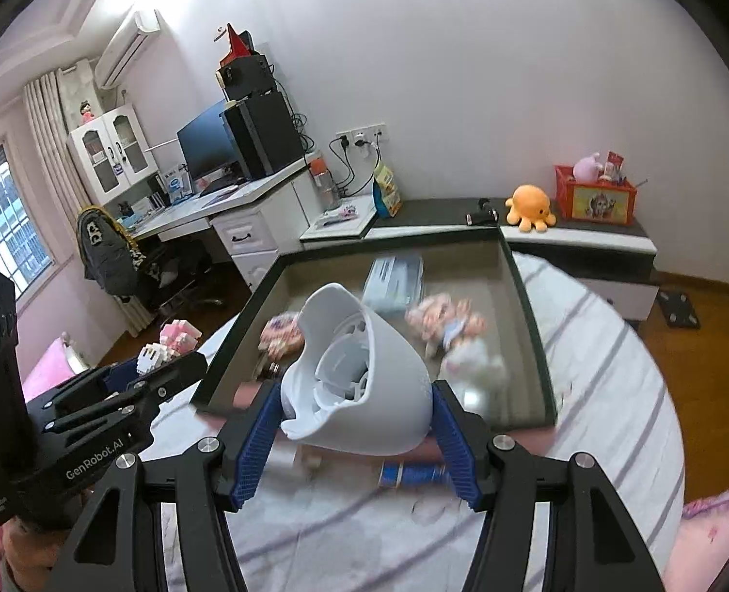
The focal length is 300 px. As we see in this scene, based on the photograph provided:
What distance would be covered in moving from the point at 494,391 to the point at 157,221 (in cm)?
203.4

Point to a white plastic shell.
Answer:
[364,367]

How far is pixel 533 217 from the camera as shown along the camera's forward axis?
912 millimetres

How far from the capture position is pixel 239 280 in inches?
81.06

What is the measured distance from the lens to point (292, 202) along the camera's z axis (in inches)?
48.14

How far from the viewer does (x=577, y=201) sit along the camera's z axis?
0.867 meters

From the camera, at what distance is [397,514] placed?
0.533 feet

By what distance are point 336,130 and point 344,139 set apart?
0.215ft

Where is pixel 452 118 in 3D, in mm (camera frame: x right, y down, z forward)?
(372, -744, 1056)

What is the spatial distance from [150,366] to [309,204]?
1.269m

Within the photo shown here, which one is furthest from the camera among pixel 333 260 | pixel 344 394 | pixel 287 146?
pixel 287 146

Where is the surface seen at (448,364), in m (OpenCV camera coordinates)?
(0.059, 0.048, 0.201)

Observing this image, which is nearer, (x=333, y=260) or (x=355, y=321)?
(x=355, y=321)

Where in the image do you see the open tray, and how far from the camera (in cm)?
(529,319), 20.4 cm

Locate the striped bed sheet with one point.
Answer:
[601,416]

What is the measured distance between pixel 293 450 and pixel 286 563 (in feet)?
0.297

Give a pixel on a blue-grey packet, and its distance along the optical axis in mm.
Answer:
[395,278], 313 mm

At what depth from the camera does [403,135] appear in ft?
3.882

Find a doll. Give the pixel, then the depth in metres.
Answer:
(449, 319), 0.241 metres

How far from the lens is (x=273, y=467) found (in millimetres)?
189

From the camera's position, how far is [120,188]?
1564mm

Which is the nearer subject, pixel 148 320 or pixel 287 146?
pixel 287 146
